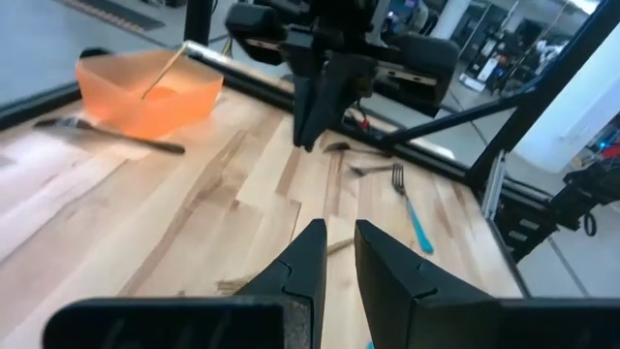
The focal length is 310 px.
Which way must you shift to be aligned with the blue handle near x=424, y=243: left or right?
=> Easy: right.
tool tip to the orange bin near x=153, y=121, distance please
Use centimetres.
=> About 41.3 cm.
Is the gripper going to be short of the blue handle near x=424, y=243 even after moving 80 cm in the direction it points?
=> nope
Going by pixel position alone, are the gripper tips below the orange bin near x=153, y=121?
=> Yep.
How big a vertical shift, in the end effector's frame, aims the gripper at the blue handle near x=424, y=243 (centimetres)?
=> A correction of 20.4 cm down.
